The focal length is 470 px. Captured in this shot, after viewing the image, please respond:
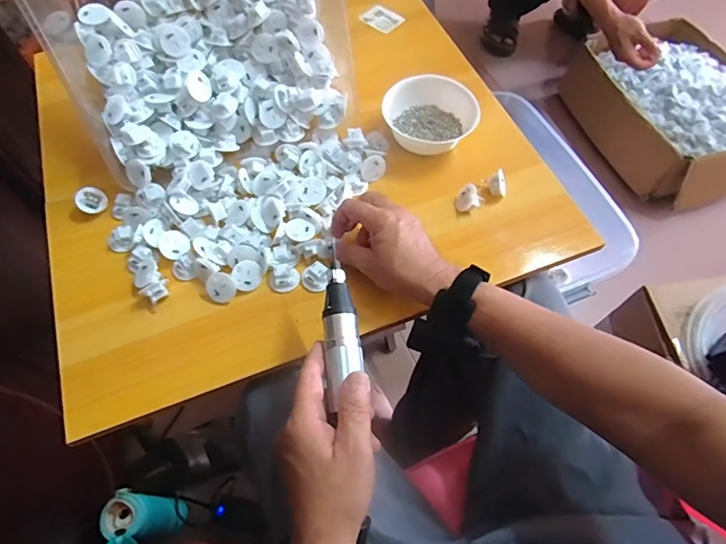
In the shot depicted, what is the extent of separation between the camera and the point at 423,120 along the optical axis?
61.3cm

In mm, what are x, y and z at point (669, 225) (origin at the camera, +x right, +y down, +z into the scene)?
(708, -108, 1111)

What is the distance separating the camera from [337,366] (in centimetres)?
39.5

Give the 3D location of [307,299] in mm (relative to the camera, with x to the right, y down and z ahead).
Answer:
(-62, 30, 509)

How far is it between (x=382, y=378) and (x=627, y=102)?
836mm

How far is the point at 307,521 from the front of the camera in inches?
12.77

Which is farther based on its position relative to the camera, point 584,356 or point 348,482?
point 584,356

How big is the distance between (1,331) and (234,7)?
529mm

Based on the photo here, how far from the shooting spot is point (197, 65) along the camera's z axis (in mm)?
539

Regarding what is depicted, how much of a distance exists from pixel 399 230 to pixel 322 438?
0.692 ft

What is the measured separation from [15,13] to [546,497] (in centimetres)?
96.5

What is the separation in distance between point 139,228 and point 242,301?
0.14 meters

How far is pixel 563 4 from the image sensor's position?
4.416 feet

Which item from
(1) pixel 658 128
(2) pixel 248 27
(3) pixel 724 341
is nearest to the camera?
(2) pixel 248 27

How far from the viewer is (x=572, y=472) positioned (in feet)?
1.60

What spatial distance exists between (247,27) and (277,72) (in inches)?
2.27

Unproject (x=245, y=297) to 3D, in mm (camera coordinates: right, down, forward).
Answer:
(-128, 28, 502)

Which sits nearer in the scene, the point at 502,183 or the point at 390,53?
the point at 502,183

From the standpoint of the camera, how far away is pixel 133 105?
51.2 centimetres

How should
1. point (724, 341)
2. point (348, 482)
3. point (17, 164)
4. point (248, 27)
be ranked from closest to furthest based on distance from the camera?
point (348, 482) → point (248, 27) → point (724, 341) → point (17, 164)

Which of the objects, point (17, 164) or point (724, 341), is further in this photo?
point (17, 164)

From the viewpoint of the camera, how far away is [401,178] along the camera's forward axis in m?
0.58

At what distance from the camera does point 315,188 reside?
55.4 cm
